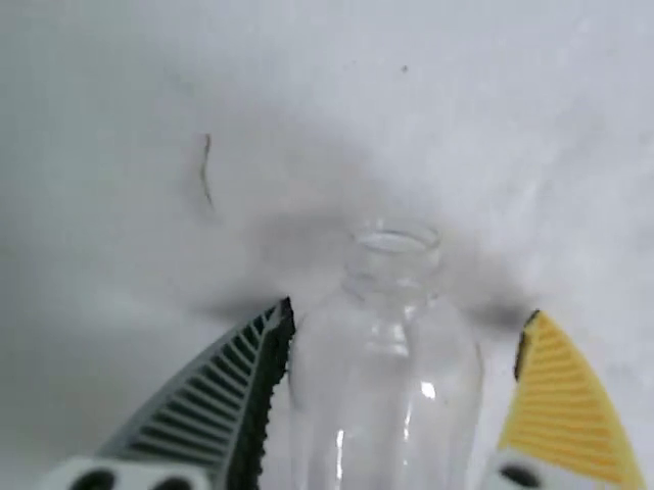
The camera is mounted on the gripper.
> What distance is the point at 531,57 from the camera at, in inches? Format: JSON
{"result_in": 4.1}
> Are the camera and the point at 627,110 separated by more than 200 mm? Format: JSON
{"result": false}
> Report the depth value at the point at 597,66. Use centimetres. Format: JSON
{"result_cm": 10.6}
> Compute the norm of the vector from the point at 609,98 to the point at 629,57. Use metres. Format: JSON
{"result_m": 0.010}
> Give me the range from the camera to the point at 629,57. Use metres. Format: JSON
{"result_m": 0.105}
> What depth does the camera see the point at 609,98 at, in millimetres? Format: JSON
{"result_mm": 108}
